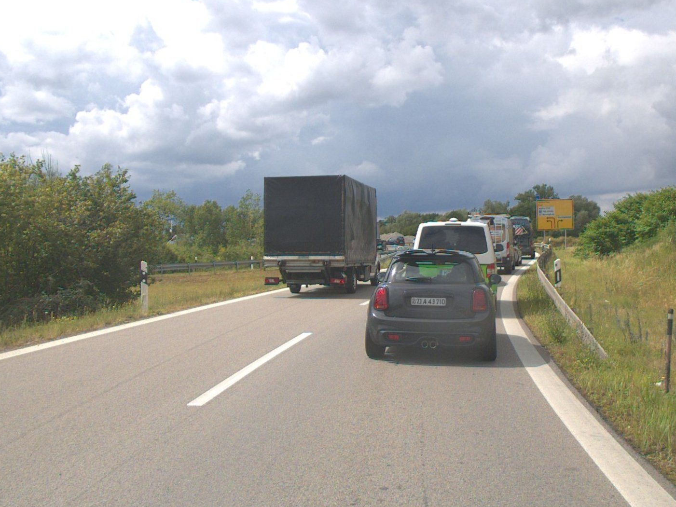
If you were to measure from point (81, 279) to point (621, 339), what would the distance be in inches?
696

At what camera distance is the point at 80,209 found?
2556cm

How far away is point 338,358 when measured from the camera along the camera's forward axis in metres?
10.4

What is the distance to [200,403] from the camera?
7.57 meters

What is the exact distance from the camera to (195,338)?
12.7 metres

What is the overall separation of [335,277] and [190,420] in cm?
1466

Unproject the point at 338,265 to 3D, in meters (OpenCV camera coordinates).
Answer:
(0.03, 0.31, 20.96)

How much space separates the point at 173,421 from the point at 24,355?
4864mm

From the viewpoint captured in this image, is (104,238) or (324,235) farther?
(104,238)

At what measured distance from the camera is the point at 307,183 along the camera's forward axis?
21.2 m

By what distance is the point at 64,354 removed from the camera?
10953 millimetres

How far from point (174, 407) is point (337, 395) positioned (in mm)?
1604

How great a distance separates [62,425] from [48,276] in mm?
17924

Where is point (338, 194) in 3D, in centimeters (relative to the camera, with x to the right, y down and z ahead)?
(1, -153, 2102)

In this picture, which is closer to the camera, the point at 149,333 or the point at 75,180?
the point at 149,333

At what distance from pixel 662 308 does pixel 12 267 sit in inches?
684

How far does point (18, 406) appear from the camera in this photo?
757 centimetres

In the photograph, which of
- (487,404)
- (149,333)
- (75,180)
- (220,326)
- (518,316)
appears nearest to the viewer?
(487,404)

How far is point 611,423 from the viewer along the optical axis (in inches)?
265

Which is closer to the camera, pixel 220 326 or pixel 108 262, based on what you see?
pixel 220 326

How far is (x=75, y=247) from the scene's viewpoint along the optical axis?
2257 centimetres

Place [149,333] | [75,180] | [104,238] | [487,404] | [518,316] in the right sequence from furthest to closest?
[75,180], [104,238], [518,316], [149,333], [487,404]

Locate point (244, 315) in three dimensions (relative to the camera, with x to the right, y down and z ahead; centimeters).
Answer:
(-197, 125, 1665)
